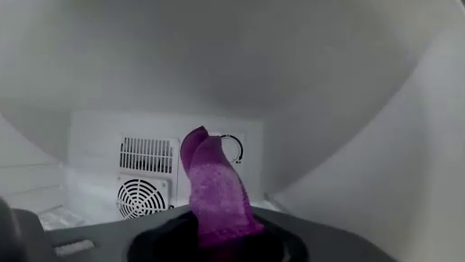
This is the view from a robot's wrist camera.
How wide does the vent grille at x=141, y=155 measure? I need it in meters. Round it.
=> Approximately 0.05 meters.
